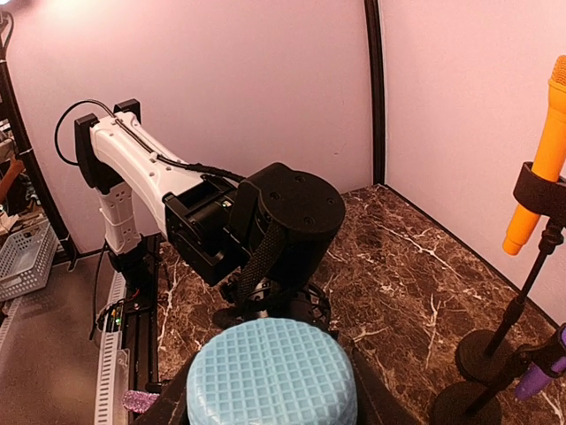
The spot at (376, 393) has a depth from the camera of 0.07m.
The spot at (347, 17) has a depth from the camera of 0.72m.
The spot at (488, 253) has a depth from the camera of 0.57m.
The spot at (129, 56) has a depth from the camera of 0.61m.
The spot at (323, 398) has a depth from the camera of 0.05m.
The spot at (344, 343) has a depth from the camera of 0.48m.
